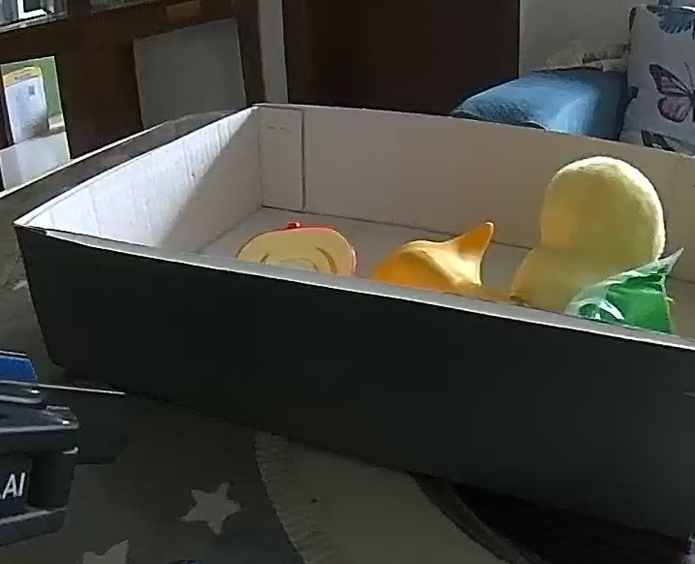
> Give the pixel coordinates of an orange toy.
x=443, y=263
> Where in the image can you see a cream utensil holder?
not in view
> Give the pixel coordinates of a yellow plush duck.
x=596, y=235
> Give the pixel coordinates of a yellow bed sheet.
can't see any yellow bed sheet
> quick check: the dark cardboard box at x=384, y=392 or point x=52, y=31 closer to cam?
the dark cardboard box at x=384, y=392
